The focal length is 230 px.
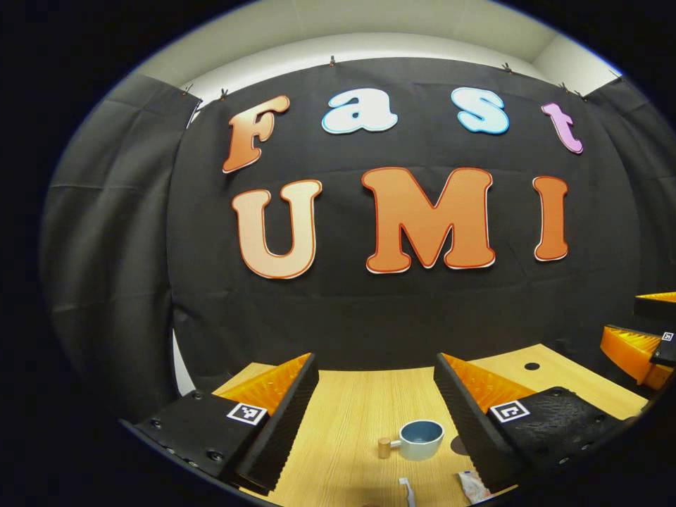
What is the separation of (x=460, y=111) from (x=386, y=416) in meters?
1.047

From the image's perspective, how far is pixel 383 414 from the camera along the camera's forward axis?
369 mm

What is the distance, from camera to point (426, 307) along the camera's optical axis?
0.537m

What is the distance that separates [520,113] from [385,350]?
1.069m

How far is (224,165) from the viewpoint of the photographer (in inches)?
29.38

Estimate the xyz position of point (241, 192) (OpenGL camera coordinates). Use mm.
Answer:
(-331, 227, -674)

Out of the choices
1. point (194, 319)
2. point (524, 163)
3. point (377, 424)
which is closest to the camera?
point (377, 424)

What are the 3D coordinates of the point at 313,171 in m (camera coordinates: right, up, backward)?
(-0.083, 0.280, -0.633)

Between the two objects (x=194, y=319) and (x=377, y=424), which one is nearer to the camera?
(x=377, y=424)

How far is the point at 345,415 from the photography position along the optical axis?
382 millimetres

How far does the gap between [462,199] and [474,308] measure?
0.345 meters

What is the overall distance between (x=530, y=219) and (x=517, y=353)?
1.568 ft

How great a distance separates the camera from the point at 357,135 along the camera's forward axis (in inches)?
24.09

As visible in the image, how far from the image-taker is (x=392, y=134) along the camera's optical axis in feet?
1.944

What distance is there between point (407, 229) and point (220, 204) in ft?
2.031

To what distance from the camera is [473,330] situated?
20.14 inches

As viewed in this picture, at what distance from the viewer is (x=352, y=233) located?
575 millimetres

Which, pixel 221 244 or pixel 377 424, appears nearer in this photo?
pixel 377 424

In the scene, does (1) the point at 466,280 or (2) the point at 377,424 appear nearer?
(2) the point at 377,424

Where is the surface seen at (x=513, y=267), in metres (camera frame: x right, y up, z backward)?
(0.481, -0.045, -0.476)

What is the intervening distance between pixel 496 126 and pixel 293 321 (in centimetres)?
97.1

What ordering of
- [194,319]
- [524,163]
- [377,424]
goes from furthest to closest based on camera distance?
1. [194,319]
2. [524,163]
3. [377,424]

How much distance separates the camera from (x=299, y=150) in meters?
0.650
